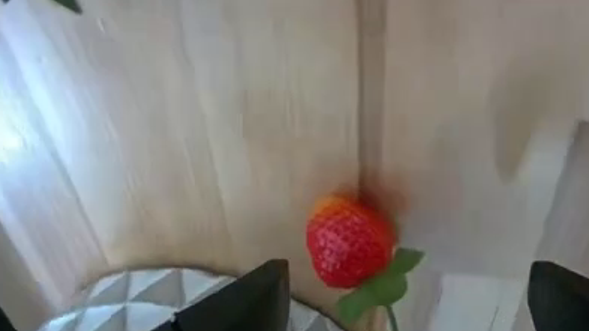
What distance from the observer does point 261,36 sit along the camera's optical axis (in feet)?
0.35

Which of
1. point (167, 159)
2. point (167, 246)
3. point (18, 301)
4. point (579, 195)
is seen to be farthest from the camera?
point (18, 301)

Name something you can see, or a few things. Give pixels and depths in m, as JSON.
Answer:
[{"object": "strawberry", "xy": [349, 240], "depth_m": 0.115}]

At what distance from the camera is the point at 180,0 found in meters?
0.11

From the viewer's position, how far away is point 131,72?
12.1cm

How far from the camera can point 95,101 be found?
0.13 metres

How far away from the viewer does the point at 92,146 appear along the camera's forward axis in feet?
0.45

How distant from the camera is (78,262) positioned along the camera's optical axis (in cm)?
16.9

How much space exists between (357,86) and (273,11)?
2.4 cm

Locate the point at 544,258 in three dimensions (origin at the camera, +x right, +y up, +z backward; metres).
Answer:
(0.069, -0.026, -0.124)

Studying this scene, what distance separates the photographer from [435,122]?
109 millimetres

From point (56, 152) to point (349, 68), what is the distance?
85 mm

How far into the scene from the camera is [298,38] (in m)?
0.11

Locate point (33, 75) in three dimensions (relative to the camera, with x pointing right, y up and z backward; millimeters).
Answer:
(-62, 21, -128)

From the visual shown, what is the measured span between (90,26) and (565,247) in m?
0.13

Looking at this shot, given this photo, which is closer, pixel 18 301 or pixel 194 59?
pixel 194 59

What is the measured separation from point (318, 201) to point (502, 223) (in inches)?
1.94

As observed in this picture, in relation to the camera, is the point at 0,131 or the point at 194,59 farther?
the point at 0,131
